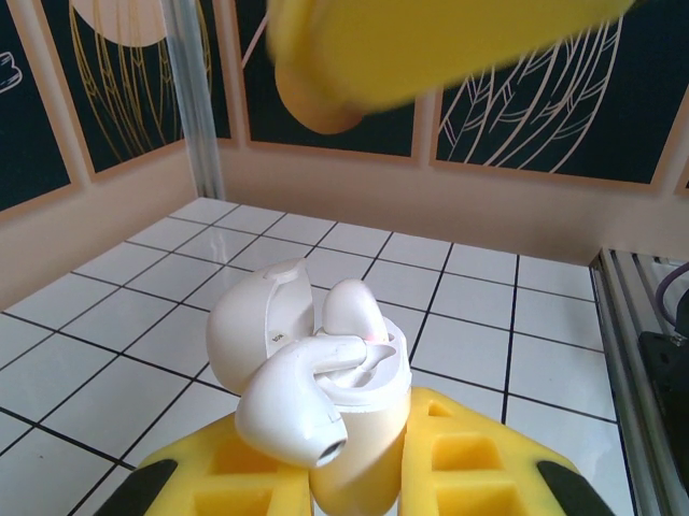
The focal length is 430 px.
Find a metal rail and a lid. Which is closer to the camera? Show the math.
Metal rail: at (629, 312), depth ≈ 52.9 cm
Lid: at (257, 323), depth ≈ 7.1 cm
Compare the depths: 7.1 < 52.9
Closer to the camera: lid
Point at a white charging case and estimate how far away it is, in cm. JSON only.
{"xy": [361, 445], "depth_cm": 6.9}
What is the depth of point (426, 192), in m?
0.730
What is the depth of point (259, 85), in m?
0.747
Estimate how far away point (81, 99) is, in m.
0.597
